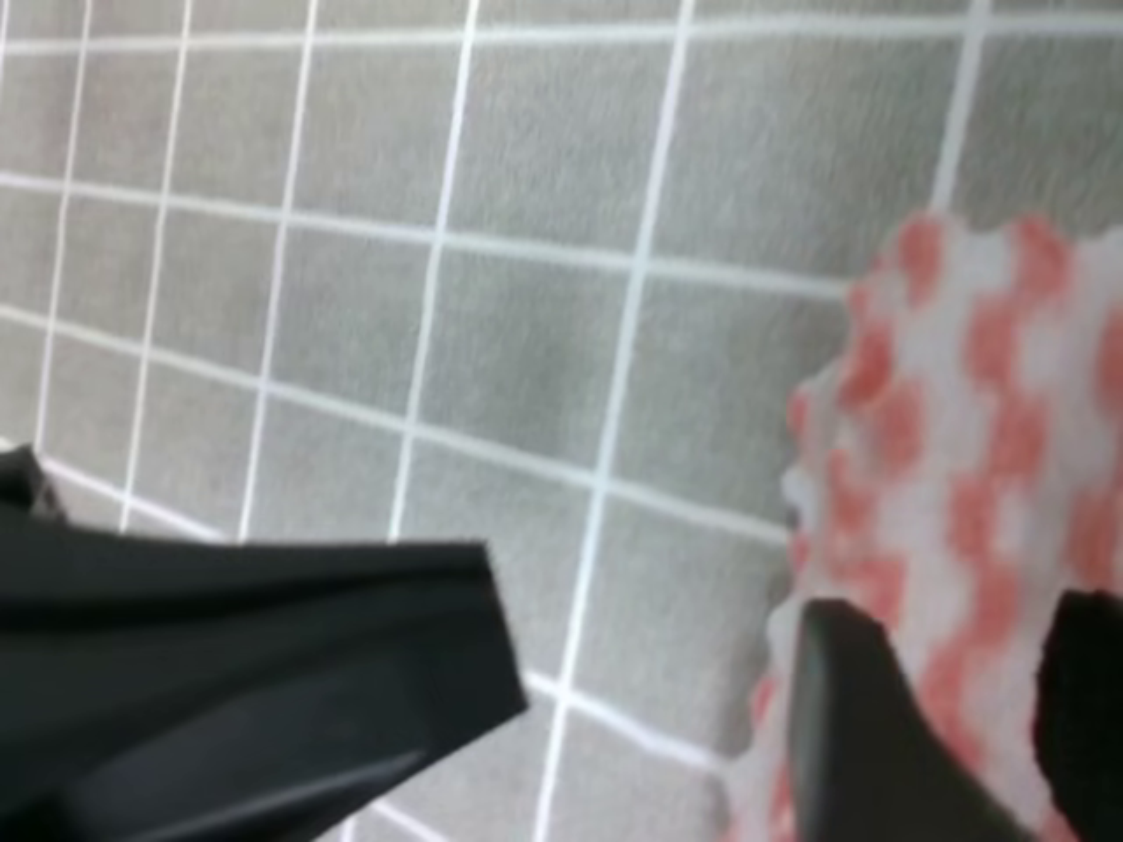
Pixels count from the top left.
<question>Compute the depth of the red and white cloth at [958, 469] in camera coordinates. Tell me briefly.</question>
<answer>About 0.145 m from the camera.</answer>
